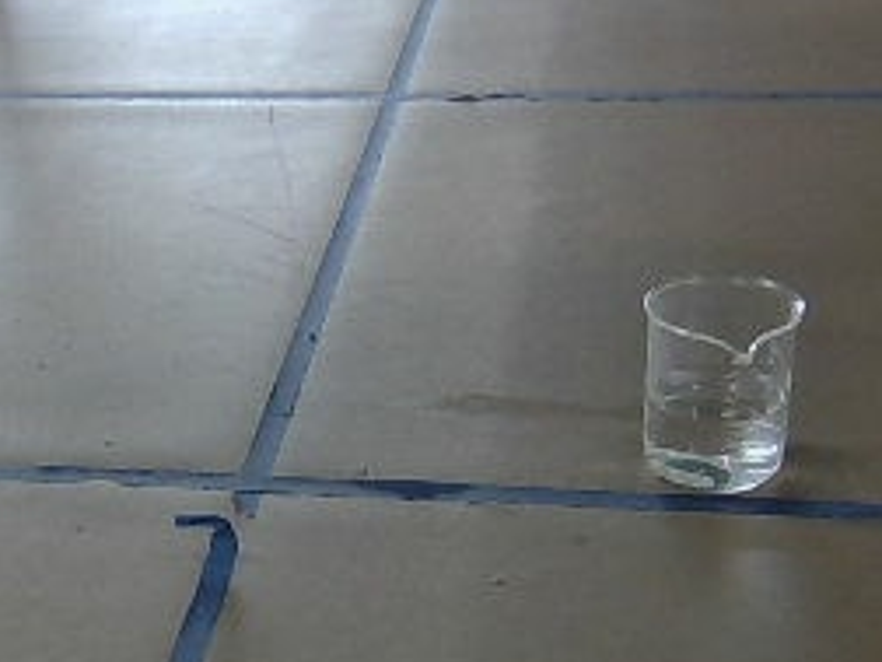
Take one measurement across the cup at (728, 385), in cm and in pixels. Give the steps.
Actual size ≈ 4.5 cm
Endpoints: (645, 385), (789, 385)
Apparent size = 789 - 645 = 144 px
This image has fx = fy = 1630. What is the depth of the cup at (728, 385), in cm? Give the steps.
Distance from the camera = focal length · actual size / apparent size = 1630 · 4.5 / 144 = 50.9 cm
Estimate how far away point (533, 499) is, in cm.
54.3
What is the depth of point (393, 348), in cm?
63.9
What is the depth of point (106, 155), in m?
0.838
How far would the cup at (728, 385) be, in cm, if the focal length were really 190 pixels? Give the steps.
Distance from the camera = focal length · actual size / apparent size = 190 · 4.5 / 144 = 5.9 cm
